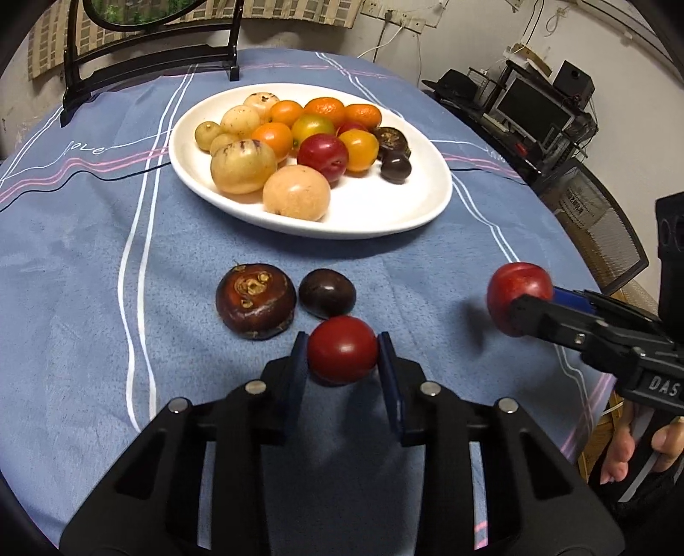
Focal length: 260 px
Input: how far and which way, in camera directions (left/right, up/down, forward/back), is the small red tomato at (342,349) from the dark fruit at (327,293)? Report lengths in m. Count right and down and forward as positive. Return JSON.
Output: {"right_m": 0.007, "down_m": 0.021, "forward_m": -0.026}
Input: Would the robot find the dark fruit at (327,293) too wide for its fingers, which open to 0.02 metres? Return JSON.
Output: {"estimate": true}
